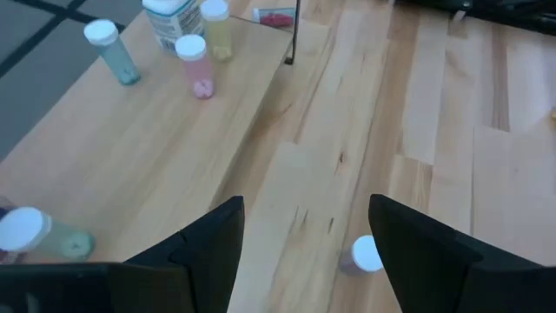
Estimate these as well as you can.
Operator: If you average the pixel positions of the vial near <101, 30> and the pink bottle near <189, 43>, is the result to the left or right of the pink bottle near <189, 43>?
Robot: Left.
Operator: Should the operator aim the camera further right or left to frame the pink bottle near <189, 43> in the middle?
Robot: Left.
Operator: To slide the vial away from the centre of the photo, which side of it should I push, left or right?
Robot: Right.
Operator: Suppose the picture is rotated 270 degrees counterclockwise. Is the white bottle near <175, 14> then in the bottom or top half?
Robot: Top.
